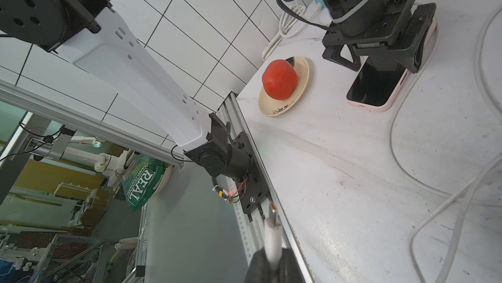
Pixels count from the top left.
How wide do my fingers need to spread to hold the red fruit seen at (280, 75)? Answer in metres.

To grasp the red fruit seen at (280, 75), the gripper must open about 0.073 metres.

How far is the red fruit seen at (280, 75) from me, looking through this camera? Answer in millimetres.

Looking through the camera, the red fruit seen at (280, 75) is about 430 millimetres away.

